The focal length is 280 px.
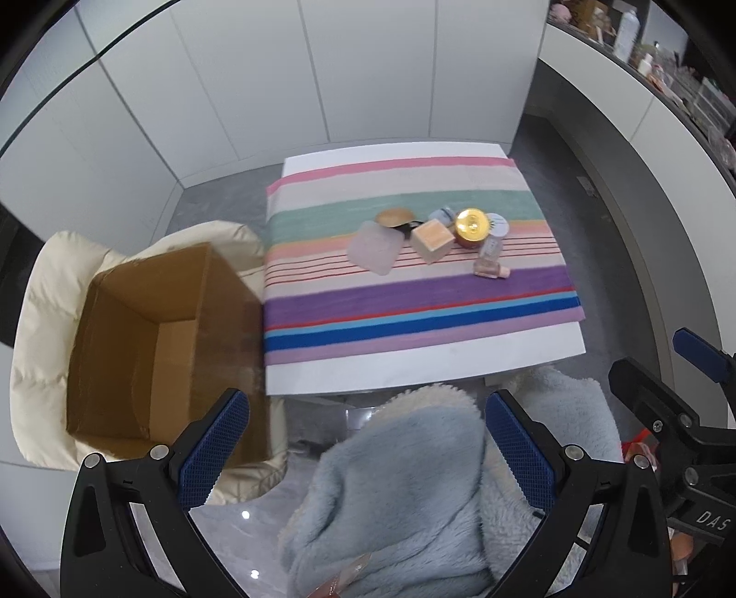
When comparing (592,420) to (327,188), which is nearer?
(592,420)

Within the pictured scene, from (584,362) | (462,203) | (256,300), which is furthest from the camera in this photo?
(584,362)

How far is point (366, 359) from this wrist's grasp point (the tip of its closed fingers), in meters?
0.288

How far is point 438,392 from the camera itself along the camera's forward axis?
0.331m

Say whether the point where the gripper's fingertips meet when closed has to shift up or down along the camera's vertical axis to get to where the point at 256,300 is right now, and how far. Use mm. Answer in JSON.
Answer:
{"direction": "up", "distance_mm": 54}

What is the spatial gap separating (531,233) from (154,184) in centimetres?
158.3

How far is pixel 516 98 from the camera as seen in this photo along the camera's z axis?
84.2cm

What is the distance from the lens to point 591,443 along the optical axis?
24.4 cm

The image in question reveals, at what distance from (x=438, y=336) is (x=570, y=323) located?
252 millimetres

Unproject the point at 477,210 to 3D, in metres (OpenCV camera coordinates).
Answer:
(0.178, -0.161, 0.408)

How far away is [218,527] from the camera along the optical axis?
0.682 metres

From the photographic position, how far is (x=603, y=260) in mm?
925

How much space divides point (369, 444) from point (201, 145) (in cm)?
146.3

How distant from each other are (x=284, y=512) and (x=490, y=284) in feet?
2.859

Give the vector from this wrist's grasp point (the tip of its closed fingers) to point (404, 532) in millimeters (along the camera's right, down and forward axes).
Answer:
(42, 200, 101)

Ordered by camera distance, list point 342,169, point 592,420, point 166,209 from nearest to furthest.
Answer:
point 592,420, point 342,169, point 166,209

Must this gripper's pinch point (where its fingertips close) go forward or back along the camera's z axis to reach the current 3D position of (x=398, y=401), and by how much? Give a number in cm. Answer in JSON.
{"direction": "forward", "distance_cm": 20.7}

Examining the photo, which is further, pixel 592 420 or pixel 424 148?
pixel 424 148

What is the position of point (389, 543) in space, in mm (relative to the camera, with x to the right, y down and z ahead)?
(25, 247, 227)

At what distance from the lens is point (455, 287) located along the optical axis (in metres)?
0.447

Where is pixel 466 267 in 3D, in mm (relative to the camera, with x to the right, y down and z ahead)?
(172, -74, 458)

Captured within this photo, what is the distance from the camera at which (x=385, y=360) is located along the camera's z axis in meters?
0.414

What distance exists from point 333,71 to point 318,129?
31.2cm

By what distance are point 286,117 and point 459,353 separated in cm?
118.7

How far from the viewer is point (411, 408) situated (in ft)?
1.054

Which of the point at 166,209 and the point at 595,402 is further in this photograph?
the point at 166,209

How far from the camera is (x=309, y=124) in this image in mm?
1042
